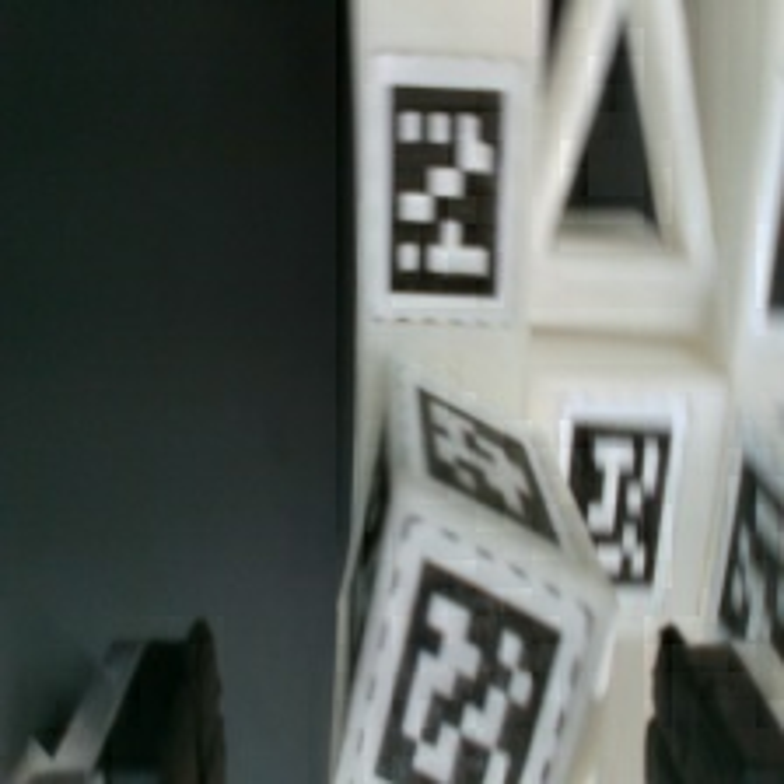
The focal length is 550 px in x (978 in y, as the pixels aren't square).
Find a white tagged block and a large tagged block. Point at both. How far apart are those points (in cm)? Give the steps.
White tagged block: at (446, 141), depth ~ 9.2 cm
Large tagged block: at (481, 603), depth ~ 7.5 cm
Offset across the image ~ 4.0 cm
Depth offset = 9.2 - 7.5 = 1.7 cm
Straight-line distance = sqrt(offset across the image**2 + depth offset**2) = sqrt(4.0**2 + 1.7**2) = 4.3 cm
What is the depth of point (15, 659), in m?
0.214
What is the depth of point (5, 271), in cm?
18.6
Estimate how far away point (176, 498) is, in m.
0.206
